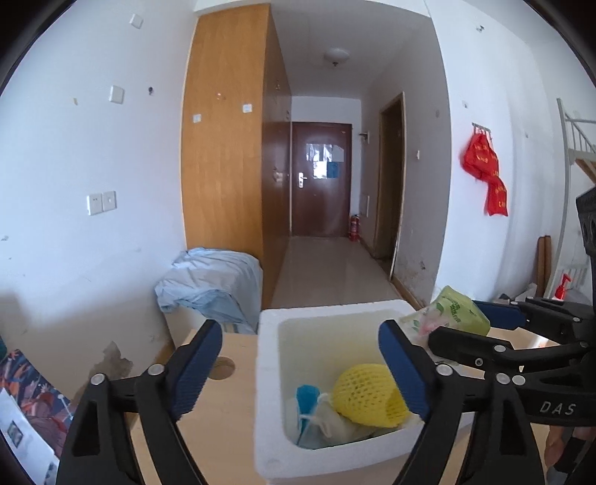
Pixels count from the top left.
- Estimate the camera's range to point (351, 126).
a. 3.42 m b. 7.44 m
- a
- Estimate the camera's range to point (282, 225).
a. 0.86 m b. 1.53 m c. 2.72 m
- c
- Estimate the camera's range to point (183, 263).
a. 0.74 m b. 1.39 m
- b
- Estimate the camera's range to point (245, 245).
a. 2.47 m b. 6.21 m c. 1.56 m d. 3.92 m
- c
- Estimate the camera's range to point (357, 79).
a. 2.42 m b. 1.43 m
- a
